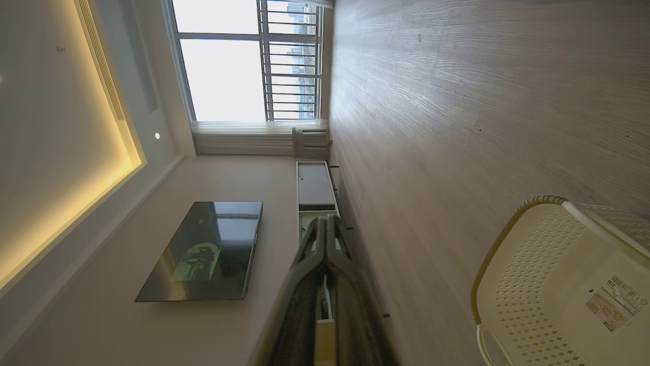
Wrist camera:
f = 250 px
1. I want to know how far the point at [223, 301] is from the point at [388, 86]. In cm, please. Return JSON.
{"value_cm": 168.7}
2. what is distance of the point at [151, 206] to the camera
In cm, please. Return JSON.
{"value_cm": 261.7}
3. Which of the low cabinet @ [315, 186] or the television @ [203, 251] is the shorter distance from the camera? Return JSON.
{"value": "television"}
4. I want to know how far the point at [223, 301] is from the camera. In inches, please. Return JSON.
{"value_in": 65.9}
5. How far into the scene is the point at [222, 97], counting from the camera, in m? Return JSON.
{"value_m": 3.856}
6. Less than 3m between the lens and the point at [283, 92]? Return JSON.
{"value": false}
